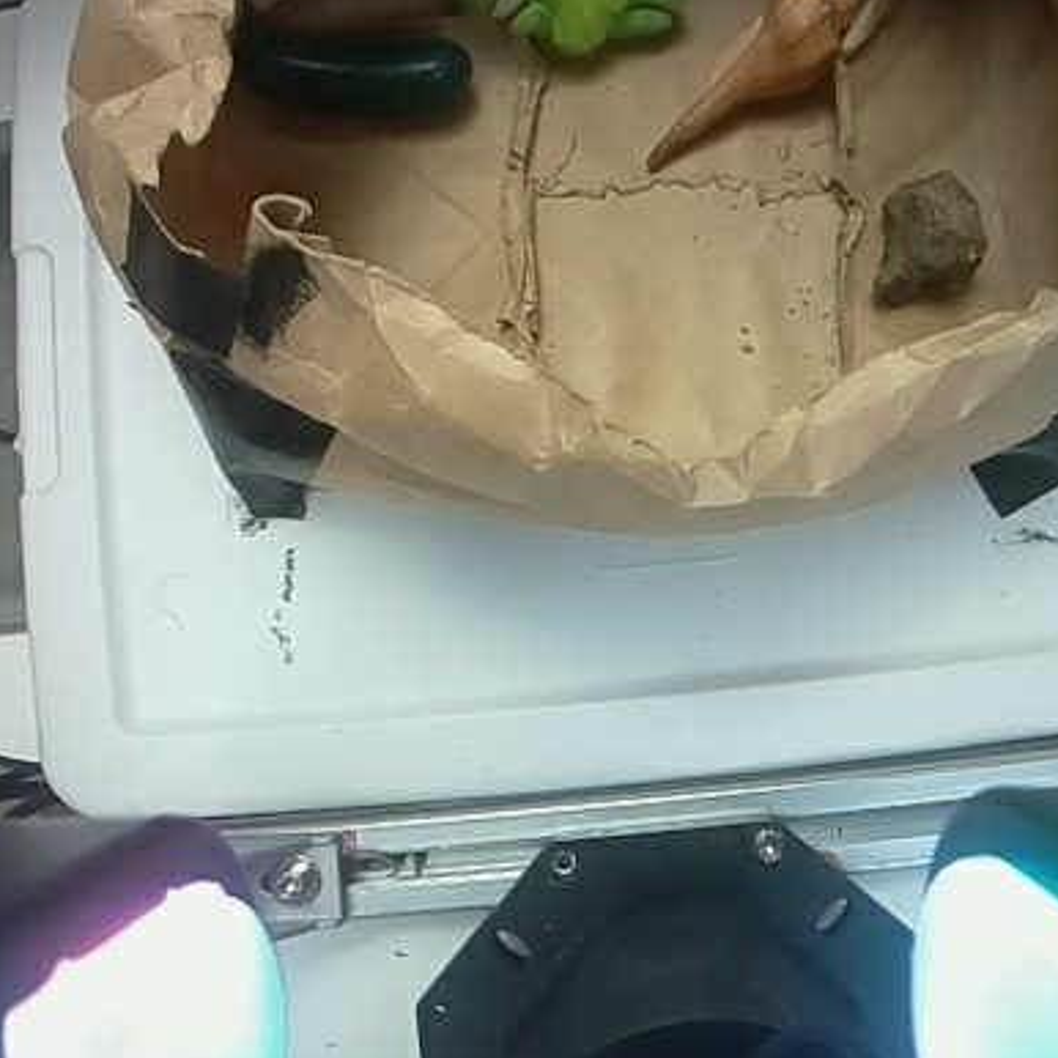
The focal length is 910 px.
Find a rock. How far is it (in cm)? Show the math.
Pixel: (933, 239)
Endpoints: (931, 174), (931, 300)
Span in the image = 300 − 174 = 126 px
Physical span ≈ 3.8 cm
Distance from the camera = focal length × physical span ÷ span in the image = 910 × 3.8 ÷ 126 = 27.4 cm
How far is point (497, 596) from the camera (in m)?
0.281
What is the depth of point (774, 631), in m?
0.278
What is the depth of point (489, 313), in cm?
28.9
